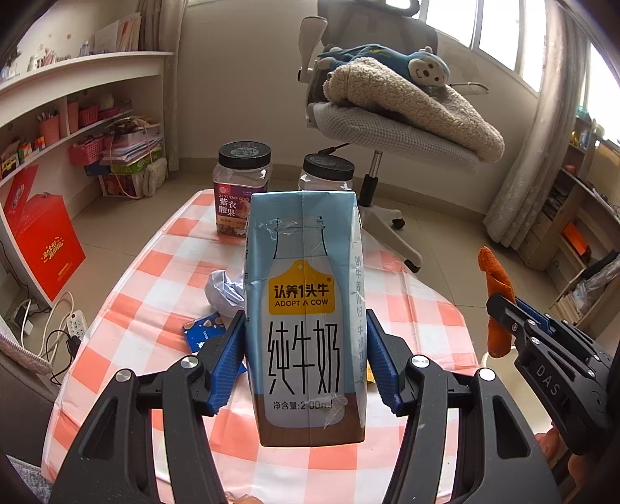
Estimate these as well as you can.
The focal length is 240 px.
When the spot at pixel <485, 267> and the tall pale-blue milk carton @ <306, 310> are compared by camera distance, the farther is the spot at pixel <485, 267>.
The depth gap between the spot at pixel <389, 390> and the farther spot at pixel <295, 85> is 88.5 cm.
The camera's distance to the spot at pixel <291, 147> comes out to 118.2 cm.
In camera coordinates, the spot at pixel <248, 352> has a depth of 9.4 cm.
